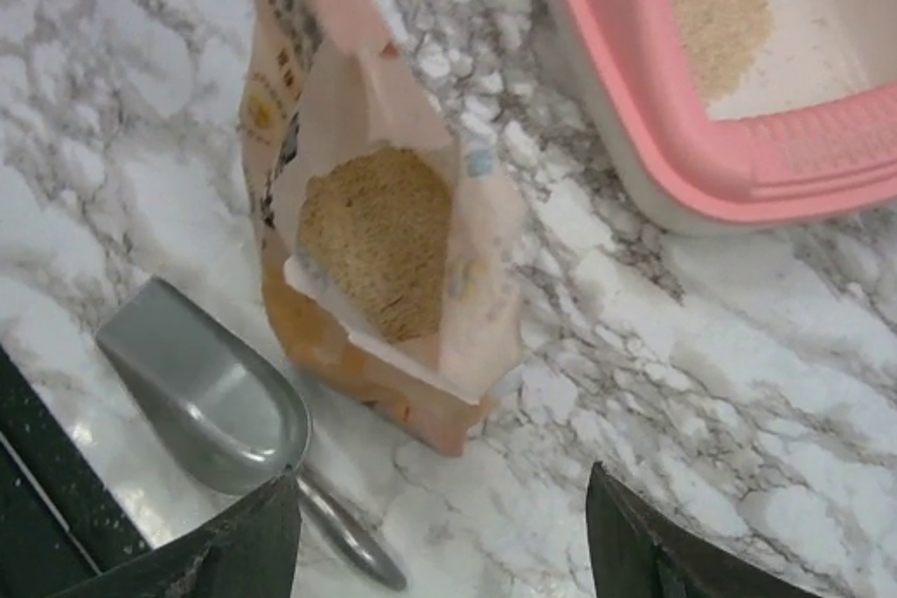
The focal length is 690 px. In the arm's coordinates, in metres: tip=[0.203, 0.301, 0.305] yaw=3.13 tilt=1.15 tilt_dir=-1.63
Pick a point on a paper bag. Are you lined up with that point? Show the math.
Paper bag: at (332, 94)
Where the gripper would land if it went straight down: (411, 559)
Error right in the image ≈ -0.036 m
Error up in the image ≈ 0.142 m
Image right, in the arm's axes = (cos(yaw), sin(yaw)) = (cos(3.13), sin(3.13)) = (-1.000, 0.012)
Image up, in the arm's axes = (-sin(yaw), cos(yaw)) = (-0.012, -1.000)
Move = error right × image right + error up × image up = -0.036 × (-1.000, 0.012) + 0.142 × (-0.012, -1.000) = (0.034, -0.142) m
New position = tip + move = (0.203, 0.301) + (0.034, -0.142) = (0.237, 0.159) m
Distance to move = √(0.034² + (-0.142)²) = 0.146 m
Lined up (within 0.02 m)? 0.146 ≥ 0.02, so no
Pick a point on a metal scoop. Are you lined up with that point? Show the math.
Metal scoop: at (228, 416)
Where the gripper would land if it went straight down: (411, 559)
Error right in the image ≈ -0.119 m
Error up in the image ≈ 0.090 m
Image right, in the arm's axes = (cos(yaw), sin(yaw)) = (cos(3.13), sin(3.13)) = (-1.000, 0.012)
Image up, in the arm's axes = (-sin(yaw), cos(yaw)) = (-0.012, -1.000)
Move = error right × image right + error up × image up = -0.119 × (-1.000, 0.012) + 0.090 × (-0.012, -1.000) = (0.118, -0.091) m
New position = tip + move = (0.203, 0.301) + (0.118, -0.091) = (0.321, 0.210) m
Distance to move = √(0.118² + (-0.091)²) = 0.149 m
Lined up (within 0.02 m)? 0.149 ≥ 0.02, so no
